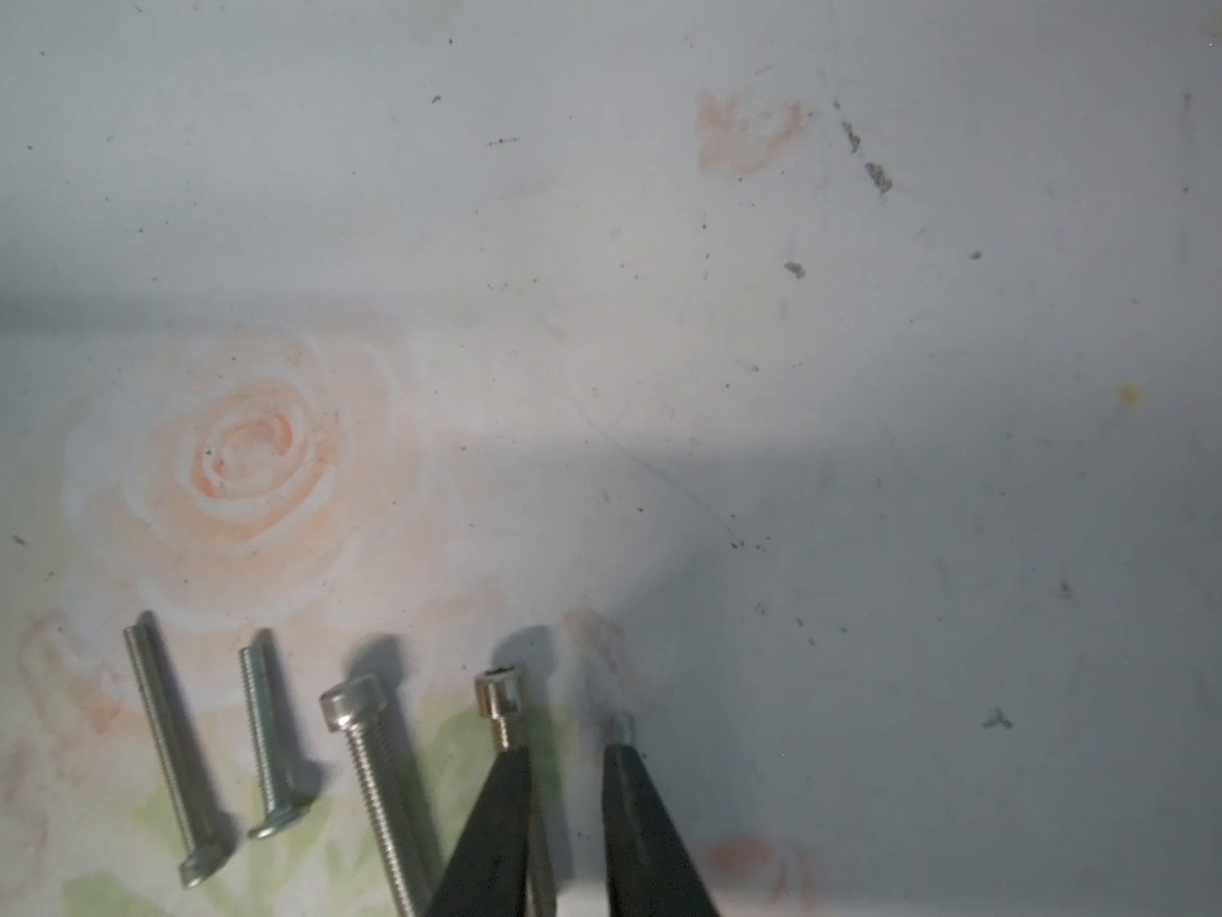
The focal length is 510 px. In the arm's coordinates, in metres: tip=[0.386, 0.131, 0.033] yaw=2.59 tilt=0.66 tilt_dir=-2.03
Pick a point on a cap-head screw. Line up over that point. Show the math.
Cap-head screw: at (501, 708)
Going straight down, the gripper lands at: (563, 736)
Error right in the picture ≈ -0.013 m
Error up in the picture ≈ 0.006 m
Picture right, in the arm's axes = (cos(yaw), sin(yaw)) = (cos(2.59), sin(2.59)) = (-0.852, 0.524)
Picture up, in the arm's axes = (-sin(yaw), cos(yaw)) = (-0.524, -0.852)
Move = error right × picture right + error up × picture up = -0.013 × (-0.852, 0.524) + 0.006 × (-0.524, -0.852) = (0.008, -0.012) m
Goal = tip + move = (0.386, 0.131) + (0.008, -0.012) = (0.394, 0.119) m
Distance to move = √(0.008² + (-0.012)²) = 0.014 m
Lined up already (within 0.02 m)? 0.014 < 0.02, so yes
